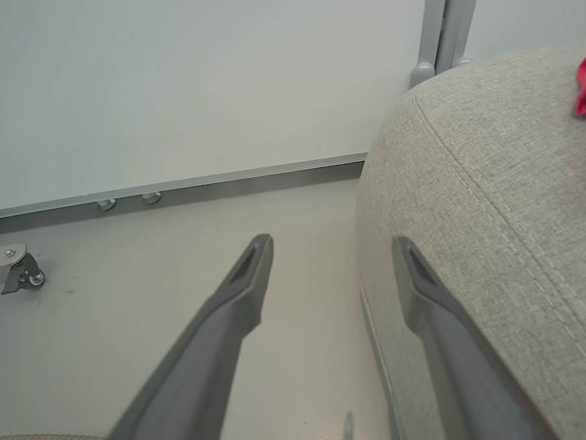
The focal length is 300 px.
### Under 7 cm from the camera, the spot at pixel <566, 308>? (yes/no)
No.

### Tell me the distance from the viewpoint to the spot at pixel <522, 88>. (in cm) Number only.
17.0

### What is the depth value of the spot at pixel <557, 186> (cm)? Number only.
12.3

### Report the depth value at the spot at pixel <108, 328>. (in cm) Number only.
50.1

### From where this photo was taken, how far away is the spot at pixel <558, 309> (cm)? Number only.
10.3

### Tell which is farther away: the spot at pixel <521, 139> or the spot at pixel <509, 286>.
spot at pixel <521, 139>

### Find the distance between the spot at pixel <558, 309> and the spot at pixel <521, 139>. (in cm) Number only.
9.1

